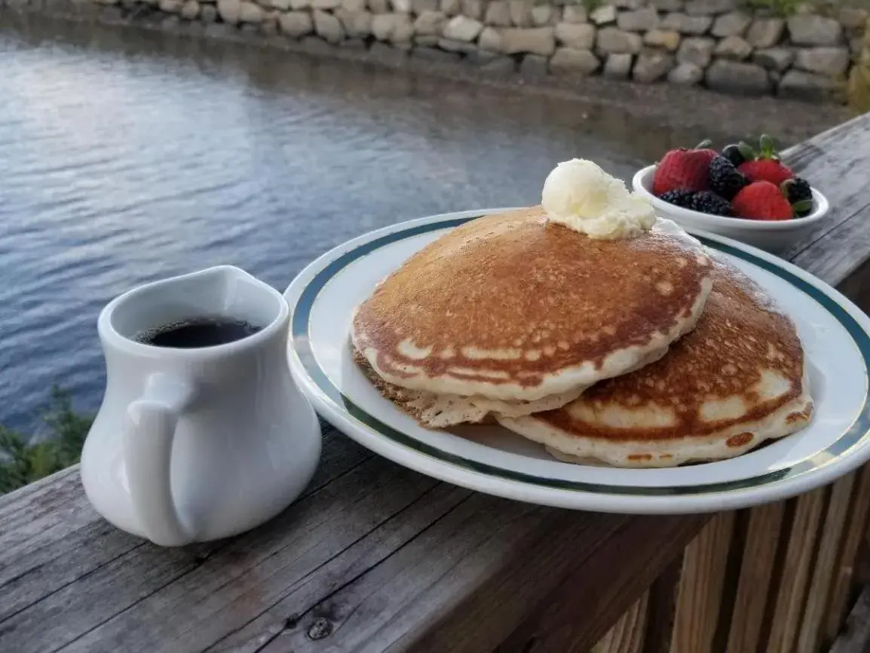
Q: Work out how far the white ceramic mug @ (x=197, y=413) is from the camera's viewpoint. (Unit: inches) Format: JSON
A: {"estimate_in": 16.5}
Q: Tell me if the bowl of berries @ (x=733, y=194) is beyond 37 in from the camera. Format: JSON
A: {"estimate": false}
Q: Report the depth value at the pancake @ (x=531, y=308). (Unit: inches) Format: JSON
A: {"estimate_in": 20.1}
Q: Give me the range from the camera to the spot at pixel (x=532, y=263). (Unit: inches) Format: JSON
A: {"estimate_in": 20.9}
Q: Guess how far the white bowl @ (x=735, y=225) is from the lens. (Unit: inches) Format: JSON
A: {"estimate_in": 26.8}
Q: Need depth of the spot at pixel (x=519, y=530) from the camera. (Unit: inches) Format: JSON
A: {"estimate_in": 17.6}
